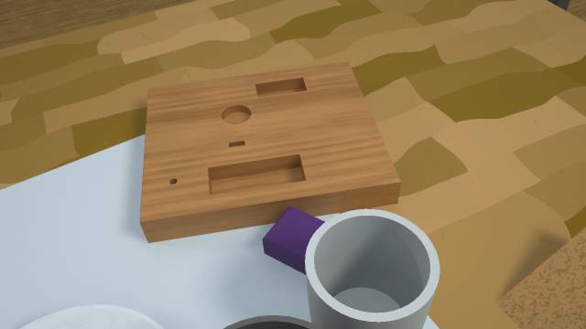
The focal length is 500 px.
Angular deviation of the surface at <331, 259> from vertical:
2 deg
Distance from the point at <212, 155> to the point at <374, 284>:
165 millimeters
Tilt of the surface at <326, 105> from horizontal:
0 deg
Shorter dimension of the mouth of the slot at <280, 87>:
21 millimeters
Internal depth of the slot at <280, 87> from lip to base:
12 millimeters
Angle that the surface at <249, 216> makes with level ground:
90 deg
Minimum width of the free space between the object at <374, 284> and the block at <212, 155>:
64 millimeters
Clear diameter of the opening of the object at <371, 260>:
61 millimeters
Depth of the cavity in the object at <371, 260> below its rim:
73 millimeters
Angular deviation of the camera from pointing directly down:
45 deg
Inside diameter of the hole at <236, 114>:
26 millimeters
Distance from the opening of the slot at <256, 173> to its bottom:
15 millimeters
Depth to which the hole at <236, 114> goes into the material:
8 millimeters
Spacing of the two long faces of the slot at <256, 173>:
30 millimeters
